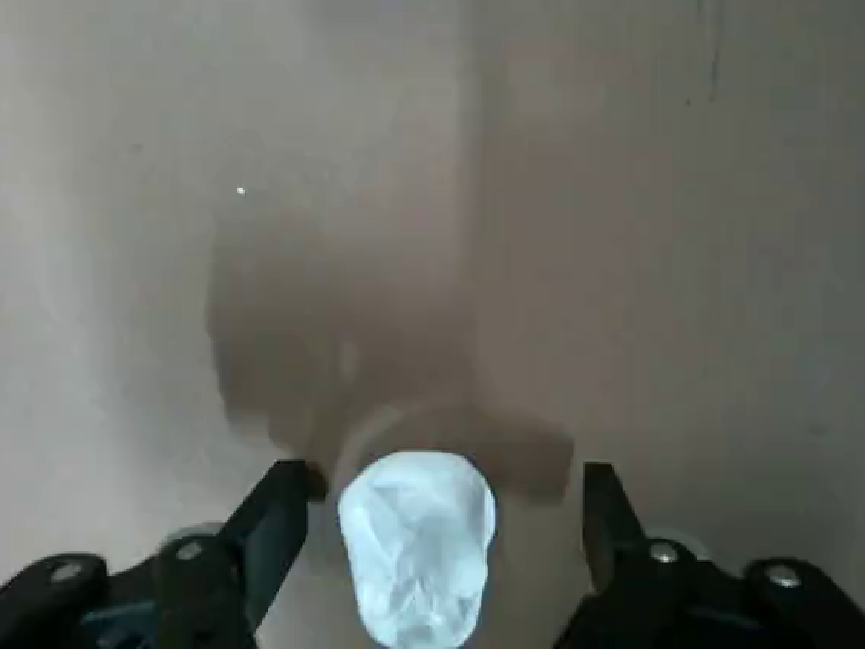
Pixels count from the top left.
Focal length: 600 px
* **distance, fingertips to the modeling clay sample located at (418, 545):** 2 cm
